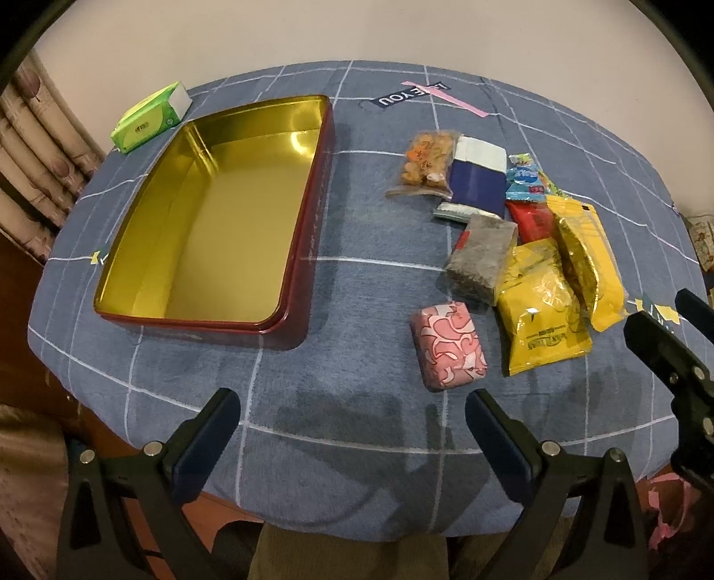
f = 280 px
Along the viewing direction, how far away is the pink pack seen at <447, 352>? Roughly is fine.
15cm

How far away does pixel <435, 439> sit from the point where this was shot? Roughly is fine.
15cm

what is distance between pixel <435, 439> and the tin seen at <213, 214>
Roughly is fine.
26cm

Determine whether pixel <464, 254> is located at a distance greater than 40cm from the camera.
no

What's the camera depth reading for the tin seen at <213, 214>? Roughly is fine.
22cm

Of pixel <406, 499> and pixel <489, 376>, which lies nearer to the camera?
pixel <406, 499>

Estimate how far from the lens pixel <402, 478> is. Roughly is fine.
14cm

